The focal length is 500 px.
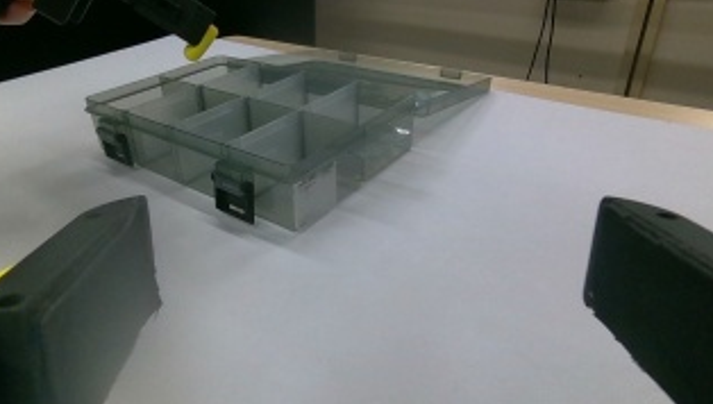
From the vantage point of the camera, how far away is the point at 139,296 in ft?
0.29

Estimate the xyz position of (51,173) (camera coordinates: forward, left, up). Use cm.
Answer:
(32.6, 21.1, 2.0)

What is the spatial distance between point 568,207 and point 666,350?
217 mm

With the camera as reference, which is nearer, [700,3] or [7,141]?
[7,141]

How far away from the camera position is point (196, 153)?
277mm

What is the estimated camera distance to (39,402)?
0.194 ft

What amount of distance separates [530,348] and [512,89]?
0.36m

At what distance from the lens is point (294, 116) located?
0.30 metres

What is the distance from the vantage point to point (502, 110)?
0.40 m

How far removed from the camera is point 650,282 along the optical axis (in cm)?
8.0

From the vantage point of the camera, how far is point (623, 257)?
0.09m

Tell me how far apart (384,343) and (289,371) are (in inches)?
1.55

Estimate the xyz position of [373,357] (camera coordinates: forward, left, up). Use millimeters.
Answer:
(195, -6, -60)

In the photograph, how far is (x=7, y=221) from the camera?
0.28m

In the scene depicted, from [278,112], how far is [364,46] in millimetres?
1510

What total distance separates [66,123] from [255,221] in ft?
0.79

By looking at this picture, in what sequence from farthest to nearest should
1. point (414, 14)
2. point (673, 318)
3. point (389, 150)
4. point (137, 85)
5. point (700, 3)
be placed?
point (414, 14), point (700, 3), point (137, 85), point (389, 150), point (673, 318)

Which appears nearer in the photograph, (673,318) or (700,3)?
(673,318)

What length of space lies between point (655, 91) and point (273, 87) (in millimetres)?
1369

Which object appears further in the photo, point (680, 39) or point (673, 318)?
point (680, 39)

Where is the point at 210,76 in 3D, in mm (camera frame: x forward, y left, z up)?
(406, 124, 106)

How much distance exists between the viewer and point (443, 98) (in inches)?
15.40

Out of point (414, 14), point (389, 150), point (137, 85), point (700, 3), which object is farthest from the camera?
point (414, 14)
